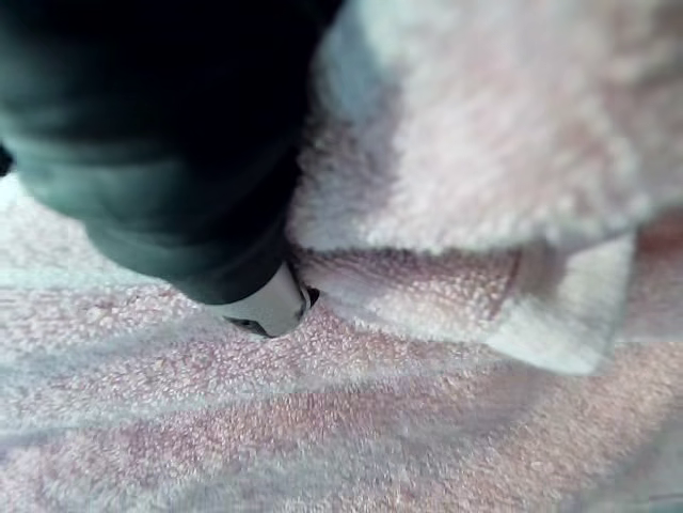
**Question:** How far is point <307, 173> from where the picture was taken in cm? Answer in JSON.
**Answer:** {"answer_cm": 7.3}

**Question:** Camera-to-cloth at pixel <459, 171> range in cm? Answer in JSON.
**Answer:** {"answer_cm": 6.6}

**Question:** How far is the cloth at pixel <459, 171> from point <577, 183> in cm? Answer in JSON.
**Answer:** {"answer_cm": 2.2}

